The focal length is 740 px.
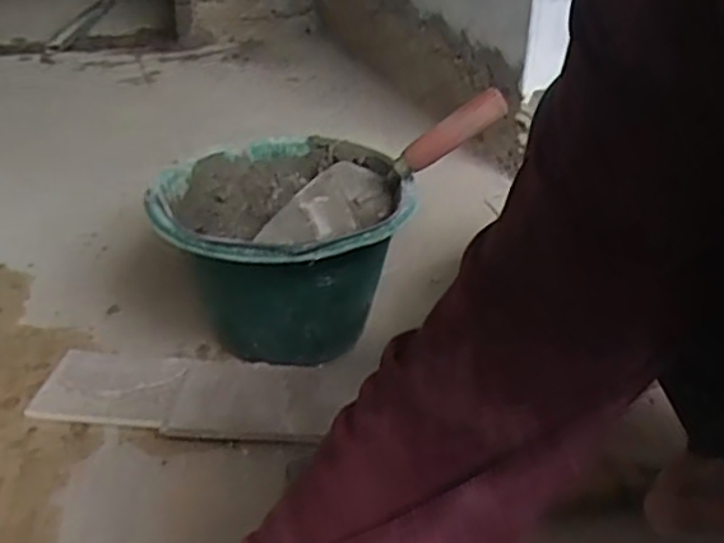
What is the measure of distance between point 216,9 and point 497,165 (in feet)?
3.22

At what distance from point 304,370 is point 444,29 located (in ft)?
2.64

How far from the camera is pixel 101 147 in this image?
51.65 inches

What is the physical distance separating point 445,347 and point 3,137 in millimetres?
1215

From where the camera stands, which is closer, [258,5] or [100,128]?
[100,128]

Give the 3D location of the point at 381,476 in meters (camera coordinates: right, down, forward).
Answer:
(0.008, 0.078, 0.281)

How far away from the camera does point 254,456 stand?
0.66 metres

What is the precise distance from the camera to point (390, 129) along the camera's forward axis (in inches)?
67.95

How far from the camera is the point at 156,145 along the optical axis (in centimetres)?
139.6

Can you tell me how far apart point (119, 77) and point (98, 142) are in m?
0.30

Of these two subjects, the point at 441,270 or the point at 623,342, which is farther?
the point at 441,270

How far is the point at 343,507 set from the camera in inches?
11.12

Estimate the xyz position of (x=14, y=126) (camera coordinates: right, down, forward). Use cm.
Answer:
(-59.3, -24.8, 128.8)

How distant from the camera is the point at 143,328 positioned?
2.659 ft

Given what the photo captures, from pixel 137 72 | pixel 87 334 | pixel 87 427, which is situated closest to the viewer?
pixel 87 427

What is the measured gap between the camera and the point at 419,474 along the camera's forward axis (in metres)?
0.28

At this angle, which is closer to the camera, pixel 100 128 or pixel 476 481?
pixel 476 481

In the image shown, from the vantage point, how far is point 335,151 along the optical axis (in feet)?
2.83

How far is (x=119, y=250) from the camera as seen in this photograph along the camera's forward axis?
0.94 m

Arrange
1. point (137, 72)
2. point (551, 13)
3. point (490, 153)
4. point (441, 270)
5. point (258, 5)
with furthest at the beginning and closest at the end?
point (258, 5) → point (137, 72) → point (490, 153) → point (551, 13) → point (441, 270)

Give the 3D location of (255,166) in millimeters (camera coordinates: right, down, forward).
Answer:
(-124, -122, 864)

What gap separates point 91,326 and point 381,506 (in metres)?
0.63

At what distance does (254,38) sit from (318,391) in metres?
1.47
